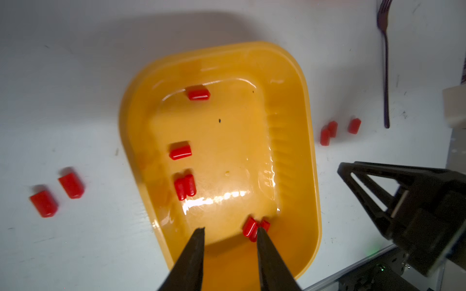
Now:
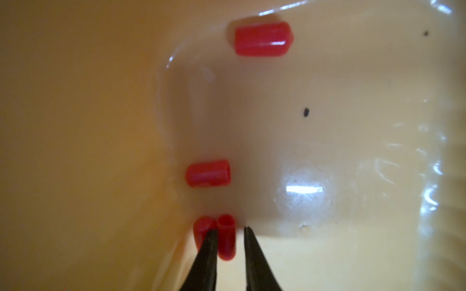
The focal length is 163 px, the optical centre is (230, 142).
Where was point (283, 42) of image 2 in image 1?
[207, 96]
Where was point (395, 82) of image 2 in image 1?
[248, 109]
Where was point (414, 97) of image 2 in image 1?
[255, 114]
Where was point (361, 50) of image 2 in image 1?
[235, 99]
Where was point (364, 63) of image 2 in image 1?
[237, 103]
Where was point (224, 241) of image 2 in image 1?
[193, 186]
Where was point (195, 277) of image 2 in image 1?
on the gripper
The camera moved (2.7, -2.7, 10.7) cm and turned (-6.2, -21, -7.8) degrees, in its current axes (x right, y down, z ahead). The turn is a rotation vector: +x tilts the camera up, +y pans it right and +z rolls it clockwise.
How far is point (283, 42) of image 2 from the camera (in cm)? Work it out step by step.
In image 1: (207, 96)
Lens distortion: small, but non-square pixels can throw off triangulation
Depth by eye ≈ 6.8 cm
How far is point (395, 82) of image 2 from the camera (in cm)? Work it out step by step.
In image 1: (248, 109)
Lens distortion: small
Corrected for the turn = (248, 109) rotated by (6.2, 21, 7.8) degrees = (322, 92)
Shift in x = 322 - 395 = -73 px
Pixels from centre = 322 - 230 = 92 px
Depth = (focal length * move right - pixels from centre * move ahead) / shift = (163 * 2.7 - 92 * 10.7) / (-73) = (440.1 - 984.4) / (-73) = -544.3 / (-73) = 7.5 cm
